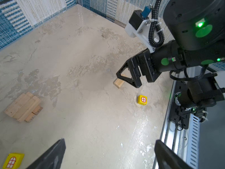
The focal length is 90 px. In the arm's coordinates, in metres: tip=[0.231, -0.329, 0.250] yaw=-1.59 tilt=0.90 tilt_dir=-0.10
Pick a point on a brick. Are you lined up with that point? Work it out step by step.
Brick: at (119, 83)
Where the gripper would land if lowered vertically: (101, 130)
Offset right in the image ≈ 0.070 m
Offset up in the image ≈ 0.161 m
Image right, in the arm's axes = (cos(yaw), sin(yaw)) = (cos(-1.59), sin(-1.59)) = (-0.019, -1.000)
Image up, in the arm's axes = (-sin(yaw), cos(yaw)) = (1.000, -0.019)
Move = offset right × image right + offset up × image up = 0.070 × (-0.019, -1.000) + 0.161 × (1.000, -0.019) = (0.160, -0.073) m
Goal = tip + move = (0.231, -0.329) + (0.160, -0.073) = (0.391, -0.402) m
Length of the move = √(0.160² + (-0.073)²) = 0.176 m
Lined up (within 0.02 m)? 0.176 ≥ 0.02, so no
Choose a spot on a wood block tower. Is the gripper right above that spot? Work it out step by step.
Wood block tower: at (23, 106)
Where the gripper would land if lowered vertically: (101, 130)
Offset right in the image ≈ -0.224 m
Offset up in the image ≈ 0.061 m
Image right, in the arm's axes = (cos(yaw), sin(yaw)) = (cos(-1.59), sin(-1.59)) = (-0.019, -1.000)
Image up, in the arm's axes = (-sin(yaw), cos(yaw)) = (1.000, -0.019)
Move = offset right × image right + offset up × image up = -0.224 × (-0.019, -1.000) + 0.061 × (1.000, -0.019) = (0.065, 0.223) m
Goal = tip + move = (0.231, -0.329) + (0.065, 0.223) = (0.296, -0.106) m
Length of the move = √(0.065² + 0.223²) = 0.232 m
Lined up (within 0.02 m)? 0.232 ≥ 0.02, so no
